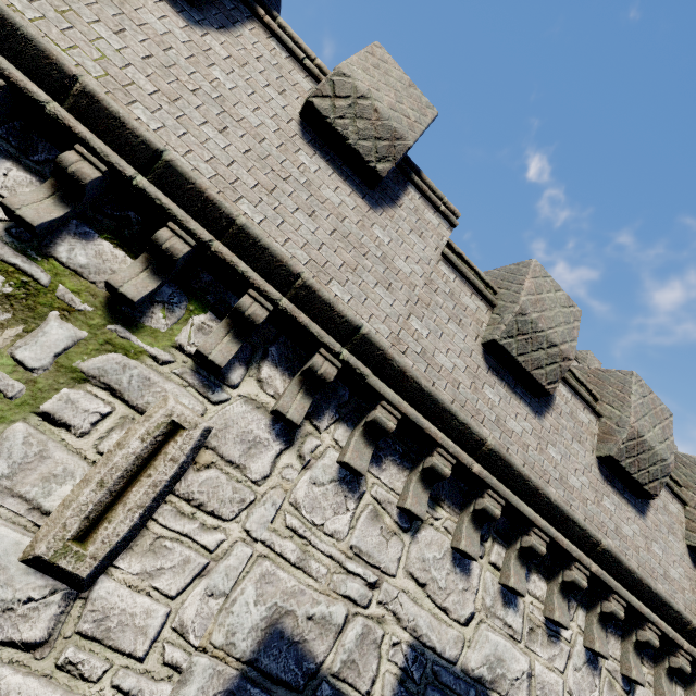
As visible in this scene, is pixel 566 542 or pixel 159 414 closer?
pixel 159 414

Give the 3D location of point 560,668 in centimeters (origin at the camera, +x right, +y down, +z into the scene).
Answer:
(301, 454, 493)

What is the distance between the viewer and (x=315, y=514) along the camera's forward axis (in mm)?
3816

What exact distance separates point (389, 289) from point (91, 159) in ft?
11.0

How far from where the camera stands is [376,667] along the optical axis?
12.1 feet

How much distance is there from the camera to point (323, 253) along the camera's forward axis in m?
4.17

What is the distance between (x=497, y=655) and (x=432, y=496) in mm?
2133

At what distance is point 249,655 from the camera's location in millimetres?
3176

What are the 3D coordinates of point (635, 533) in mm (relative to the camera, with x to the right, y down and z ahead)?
(4869, 3139, 5891)

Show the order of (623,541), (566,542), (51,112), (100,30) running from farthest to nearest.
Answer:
1. (623,541)
2. (566,542)
3. (100,30)
4. (51,112)

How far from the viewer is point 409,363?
174 inches

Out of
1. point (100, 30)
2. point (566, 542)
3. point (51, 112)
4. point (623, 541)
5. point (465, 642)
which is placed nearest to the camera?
point (51, 112)

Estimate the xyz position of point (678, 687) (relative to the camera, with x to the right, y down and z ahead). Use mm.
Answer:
(5813, 5985, 6129)

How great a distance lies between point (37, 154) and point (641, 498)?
386 inches

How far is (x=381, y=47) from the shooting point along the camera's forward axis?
5055mm

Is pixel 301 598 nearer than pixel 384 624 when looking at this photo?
Yes

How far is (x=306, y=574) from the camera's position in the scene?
3600 millimetres

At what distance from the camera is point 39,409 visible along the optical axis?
2.89 m

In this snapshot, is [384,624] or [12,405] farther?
[384,624]

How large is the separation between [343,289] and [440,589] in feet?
12.8

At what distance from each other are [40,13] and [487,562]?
26.0 ft

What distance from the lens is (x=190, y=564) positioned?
123 inches

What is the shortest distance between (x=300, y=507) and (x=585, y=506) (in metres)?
4.58
